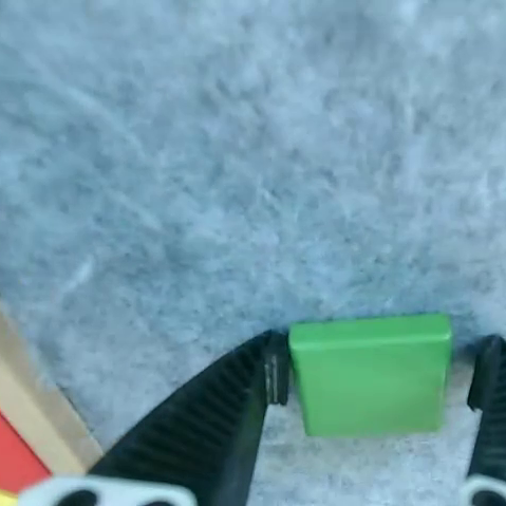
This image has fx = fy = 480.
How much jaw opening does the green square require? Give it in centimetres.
3.4 cm
